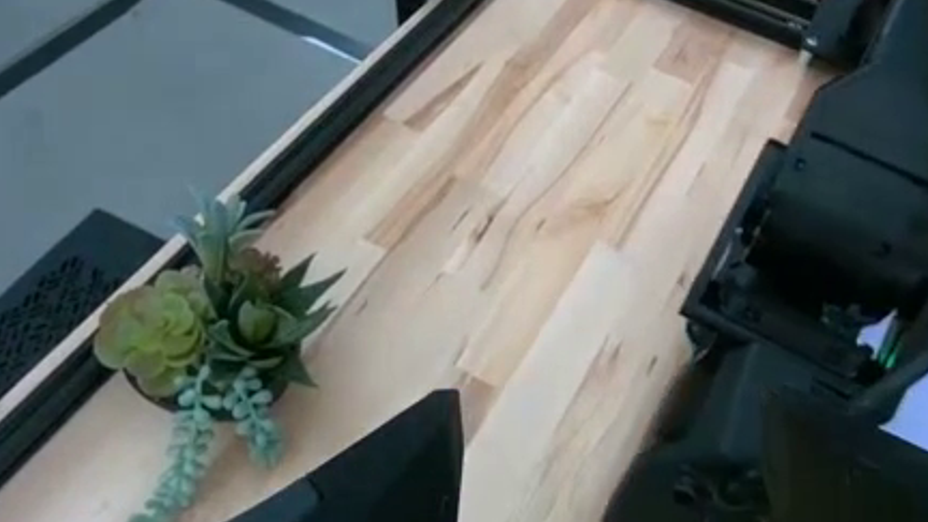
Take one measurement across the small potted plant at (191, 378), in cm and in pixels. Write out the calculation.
Real span ≈ 10.4 cm
Edge pixels: (98, 335), (271, 416)
Apparent span = sqrt((271 - 98)^2 + (416 - 335)^2) = 191 px
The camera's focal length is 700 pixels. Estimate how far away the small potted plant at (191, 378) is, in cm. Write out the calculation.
Depth = focal length * real span / apparent span = 700 * 10.4 / 191 = 38.1 cm
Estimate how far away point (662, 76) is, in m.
0.663
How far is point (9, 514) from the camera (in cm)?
40.3
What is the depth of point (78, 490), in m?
0.414
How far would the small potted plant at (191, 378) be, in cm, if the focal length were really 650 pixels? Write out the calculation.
Depth = focal length * real span / apparent span = 650 * 10.4 / 191 = 35.4 cm
